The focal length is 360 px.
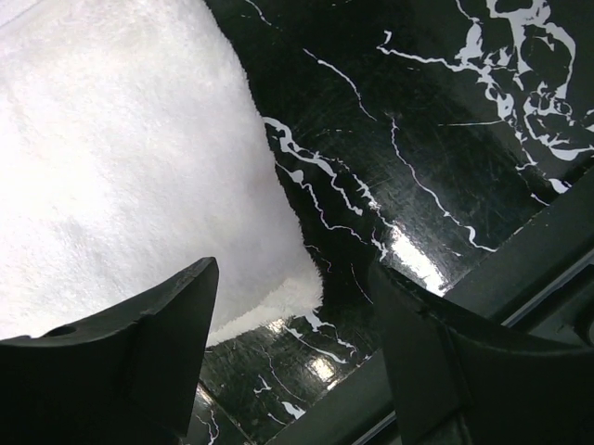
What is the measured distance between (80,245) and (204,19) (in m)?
0.135

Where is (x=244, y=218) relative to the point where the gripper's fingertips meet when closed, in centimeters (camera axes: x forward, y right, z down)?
(3.3, -2.5, -2.3)

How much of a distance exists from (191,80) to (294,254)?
0.344ft

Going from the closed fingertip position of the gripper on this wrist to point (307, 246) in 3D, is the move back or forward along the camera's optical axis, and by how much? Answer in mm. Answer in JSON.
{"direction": "forward", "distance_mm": 52}

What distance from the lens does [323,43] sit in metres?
0.192

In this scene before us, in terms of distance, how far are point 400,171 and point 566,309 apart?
0.113 metres

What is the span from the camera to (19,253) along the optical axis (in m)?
0.190

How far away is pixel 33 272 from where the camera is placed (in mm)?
189

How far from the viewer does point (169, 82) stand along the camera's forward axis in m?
0.185

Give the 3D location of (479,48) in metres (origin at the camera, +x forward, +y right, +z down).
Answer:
(0.183, 0.093, -0.091)

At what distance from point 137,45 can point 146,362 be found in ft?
0.554

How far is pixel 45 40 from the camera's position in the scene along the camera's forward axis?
18.5 cm

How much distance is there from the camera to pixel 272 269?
0.612 ft

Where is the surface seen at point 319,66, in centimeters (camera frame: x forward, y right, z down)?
(19.3, 1.1, -8.6)

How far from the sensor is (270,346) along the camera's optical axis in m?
0.209

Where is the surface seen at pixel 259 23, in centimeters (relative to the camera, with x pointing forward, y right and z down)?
(19.4, -2.1, -11.0)

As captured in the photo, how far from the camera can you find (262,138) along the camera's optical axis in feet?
0.628

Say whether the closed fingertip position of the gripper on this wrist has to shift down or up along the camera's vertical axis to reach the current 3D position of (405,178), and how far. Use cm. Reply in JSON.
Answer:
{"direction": "up", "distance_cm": 4.5}

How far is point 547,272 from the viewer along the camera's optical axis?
0.189 meters

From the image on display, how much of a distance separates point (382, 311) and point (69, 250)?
0.535 feet

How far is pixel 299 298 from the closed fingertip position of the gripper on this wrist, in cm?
5.2

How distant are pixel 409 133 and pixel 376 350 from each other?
0.121 meters
